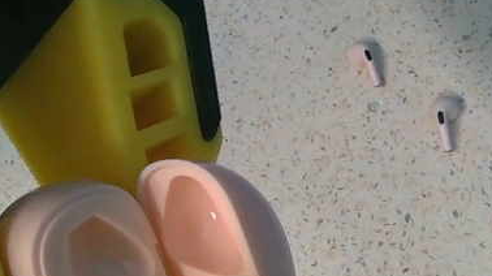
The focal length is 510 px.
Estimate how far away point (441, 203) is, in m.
0.289
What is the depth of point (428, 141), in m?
0.303
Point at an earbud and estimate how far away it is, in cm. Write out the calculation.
Location: (447, 108)
Edge pixels: (447, 95), (447, 151)
Size in pixels = 151 - 95 = 56 px
Actual size ≈ 3.4 cm
Depth = focal length × actual size / size in pixels = 510 × 3.4 / 56 = 31.0 cm
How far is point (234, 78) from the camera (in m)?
0.363
